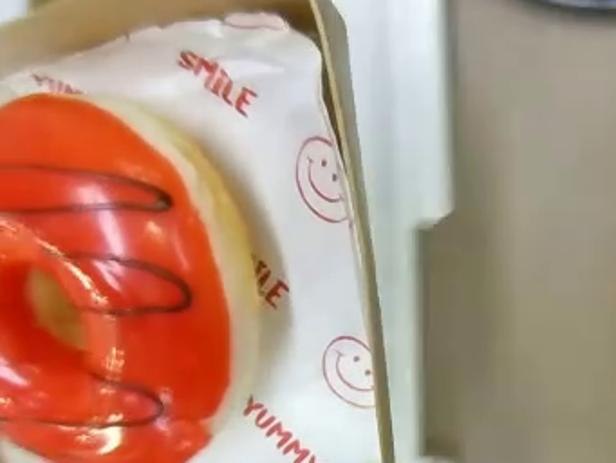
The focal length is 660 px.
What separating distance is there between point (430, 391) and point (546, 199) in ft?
0.321

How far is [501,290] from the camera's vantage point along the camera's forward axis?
25.9 centimetres

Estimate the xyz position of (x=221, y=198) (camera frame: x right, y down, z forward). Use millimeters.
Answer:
(-17, -7, 129)

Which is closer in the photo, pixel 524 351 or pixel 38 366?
pixel 38 366

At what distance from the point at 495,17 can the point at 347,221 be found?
154mm

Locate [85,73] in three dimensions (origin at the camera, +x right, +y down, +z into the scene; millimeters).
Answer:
(-50, -37, 141)

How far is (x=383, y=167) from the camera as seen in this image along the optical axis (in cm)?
26.6

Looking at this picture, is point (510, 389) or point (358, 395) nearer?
point (358, 395)

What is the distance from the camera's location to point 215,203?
0.126 m

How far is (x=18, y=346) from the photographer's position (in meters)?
0.139

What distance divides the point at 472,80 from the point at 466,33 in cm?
1.9

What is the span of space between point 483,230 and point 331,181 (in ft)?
0.471

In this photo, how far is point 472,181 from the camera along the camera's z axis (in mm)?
258

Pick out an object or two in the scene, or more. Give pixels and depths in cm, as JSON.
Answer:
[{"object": "paper liner", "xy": [291, 205], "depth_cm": 13.5}]

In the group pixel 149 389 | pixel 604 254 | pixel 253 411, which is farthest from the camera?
pixel 604 254

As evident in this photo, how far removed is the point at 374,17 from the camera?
259 millimetres

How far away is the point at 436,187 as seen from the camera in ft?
0.793

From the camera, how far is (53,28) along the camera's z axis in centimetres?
13.4
